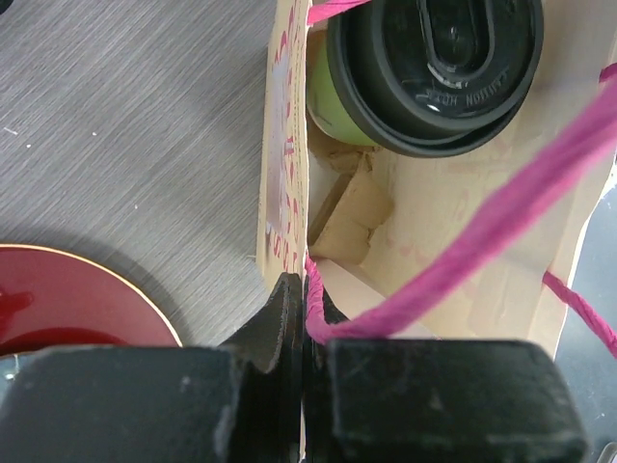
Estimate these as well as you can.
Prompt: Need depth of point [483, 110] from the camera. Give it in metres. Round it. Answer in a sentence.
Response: Along the camera's viewing axis, point [483, 110] is 0.14 metres out.

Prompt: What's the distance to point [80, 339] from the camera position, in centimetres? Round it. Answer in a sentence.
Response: Point [80, 339] has a depth from the camera of 36 centimetres.

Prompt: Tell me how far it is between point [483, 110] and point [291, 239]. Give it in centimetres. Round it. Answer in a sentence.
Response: The actual distance between point [483, 110] and point [291, 239] is close to 9 centimetres.

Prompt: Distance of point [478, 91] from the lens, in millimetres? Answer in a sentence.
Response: Point [478, 91] appears at a camera distance of 143 millimetres.

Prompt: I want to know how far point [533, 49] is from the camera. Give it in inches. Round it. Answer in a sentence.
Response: The camera sees point [533, 49] at a depth of 6 inches.

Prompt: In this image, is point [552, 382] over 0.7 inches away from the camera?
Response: yes

